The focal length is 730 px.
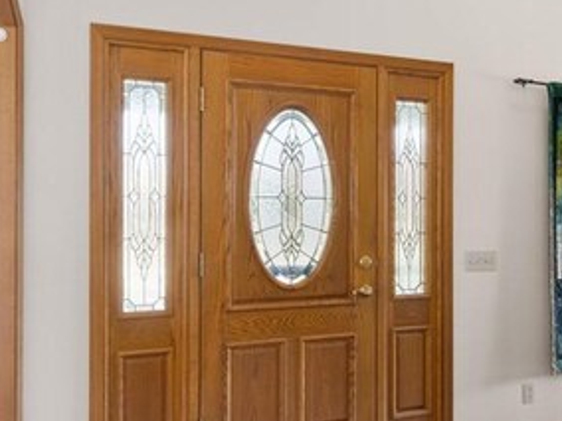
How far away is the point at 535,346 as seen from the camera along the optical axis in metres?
4.30

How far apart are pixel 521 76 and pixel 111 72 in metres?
2.38

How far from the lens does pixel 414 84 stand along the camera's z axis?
3.96 metres

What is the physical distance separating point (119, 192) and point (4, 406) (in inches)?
39.5

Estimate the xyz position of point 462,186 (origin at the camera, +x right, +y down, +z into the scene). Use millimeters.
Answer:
(1028, -135, 4103)

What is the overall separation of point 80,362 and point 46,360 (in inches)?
5.5

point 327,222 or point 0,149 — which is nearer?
point 0,149

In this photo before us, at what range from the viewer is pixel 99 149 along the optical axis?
327 centimetres

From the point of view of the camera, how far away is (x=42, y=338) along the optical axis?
319cm

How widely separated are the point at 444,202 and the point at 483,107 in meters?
0.63

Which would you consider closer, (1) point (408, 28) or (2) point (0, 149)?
(2) point (0, 149)

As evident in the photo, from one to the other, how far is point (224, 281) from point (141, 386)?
1.98ft

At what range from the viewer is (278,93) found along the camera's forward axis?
3633 mm

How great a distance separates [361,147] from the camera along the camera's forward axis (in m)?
3.80

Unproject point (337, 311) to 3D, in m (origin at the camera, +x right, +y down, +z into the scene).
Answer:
(0.29, 0.52, 3.76)

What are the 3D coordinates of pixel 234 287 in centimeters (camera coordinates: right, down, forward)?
(-22, 37, 355)

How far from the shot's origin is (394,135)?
391 centimetres

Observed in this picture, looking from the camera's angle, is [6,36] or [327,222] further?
[327,222]

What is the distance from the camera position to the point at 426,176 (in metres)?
4.01

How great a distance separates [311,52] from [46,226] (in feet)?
5.00

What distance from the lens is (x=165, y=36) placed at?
3.39 meters
